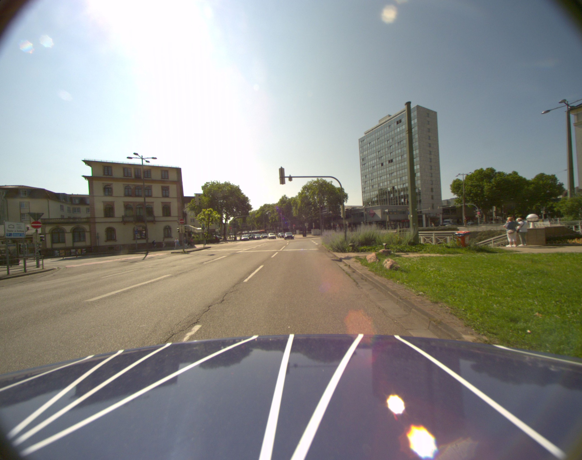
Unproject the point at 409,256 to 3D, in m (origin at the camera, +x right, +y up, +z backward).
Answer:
(5.71, -1.16, -9.91)

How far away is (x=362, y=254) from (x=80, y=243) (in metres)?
46.7

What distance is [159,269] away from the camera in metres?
10.9

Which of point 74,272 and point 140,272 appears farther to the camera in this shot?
point 74,272

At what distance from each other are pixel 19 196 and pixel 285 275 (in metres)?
79.7

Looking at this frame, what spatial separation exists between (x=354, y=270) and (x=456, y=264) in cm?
323

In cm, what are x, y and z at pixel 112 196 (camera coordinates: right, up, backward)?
(-3208, 643, -3641)

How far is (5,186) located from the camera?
52394mm

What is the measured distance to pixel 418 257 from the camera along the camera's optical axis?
31.7 feet

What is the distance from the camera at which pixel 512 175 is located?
2781 inches

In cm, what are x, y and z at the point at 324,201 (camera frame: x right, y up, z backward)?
(1219, 1163, -7670)

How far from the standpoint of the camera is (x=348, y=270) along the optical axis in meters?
8.09

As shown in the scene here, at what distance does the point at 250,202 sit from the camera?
220ft

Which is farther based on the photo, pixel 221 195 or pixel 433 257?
pixel 221 195

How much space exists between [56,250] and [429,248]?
169 feet

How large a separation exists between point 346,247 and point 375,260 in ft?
15.6

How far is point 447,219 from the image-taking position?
7806cm

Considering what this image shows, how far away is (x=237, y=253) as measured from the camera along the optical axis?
56.4 ft

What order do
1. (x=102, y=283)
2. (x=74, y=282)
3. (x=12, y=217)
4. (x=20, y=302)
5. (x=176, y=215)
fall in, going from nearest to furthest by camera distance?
(x=20, y=302), (x=102, y=283), (x=74, y=282), (x=176, y=215), (x=12, y=217)

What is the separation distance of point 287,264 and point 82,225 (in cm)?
4360

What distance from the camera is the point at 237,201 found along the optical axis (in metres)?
68.6

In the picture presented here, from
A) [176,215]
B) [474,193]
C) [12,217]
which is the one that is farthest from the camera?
[474,193]

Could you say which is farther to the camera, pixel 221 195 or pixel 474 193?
pixel 474 193
